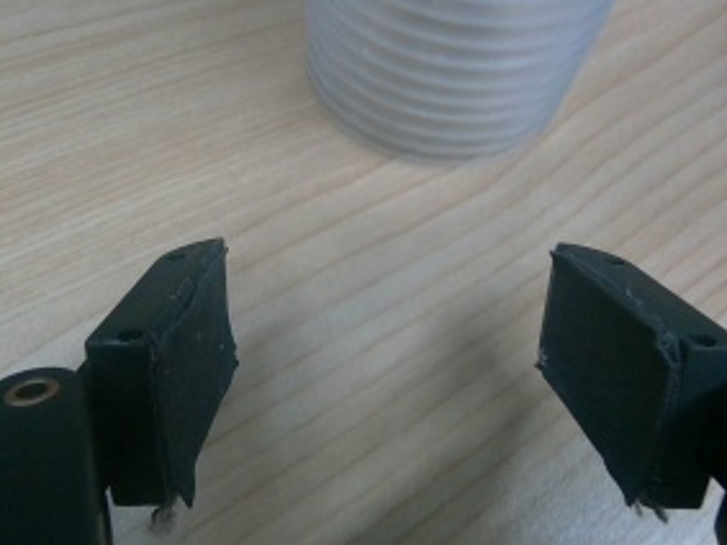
Operator: farther from camera: the spot at (229,127) or the spot at (276,464)? Tell me briefly.
Robot: The spot at (229,127).
Operator: Please report the distance between the lens and the spot at (291,191). [mm] Answer in a sentence.
Robot: It's 132 millimetres away.
Operator: How far off is the spot at (91,165) from whoever took this picture, in mm? Answer in a sentence.
Robot: I'd estimate 130 millimetres.
